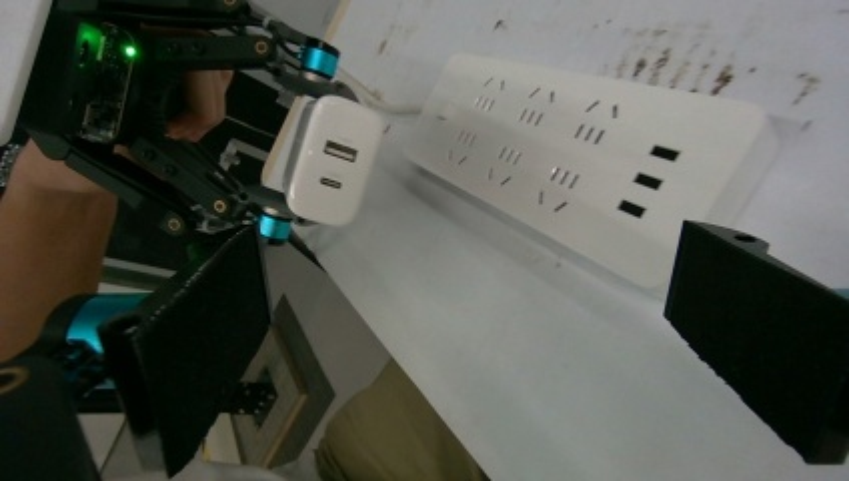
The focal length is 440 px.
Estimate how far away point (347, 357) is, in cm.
159.5
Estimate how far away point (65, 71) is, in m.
0.163
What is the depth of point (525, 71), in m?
0.266
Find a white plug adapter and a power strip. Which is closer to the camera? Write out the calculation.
White plug adapter: at (319, 161), depth ≈ 16.3 cm
Power strip: at (609, 159), depth ≈ 20.9 cm
Compare the depths: 16.3 < 20.9
Closer: white plug adapter
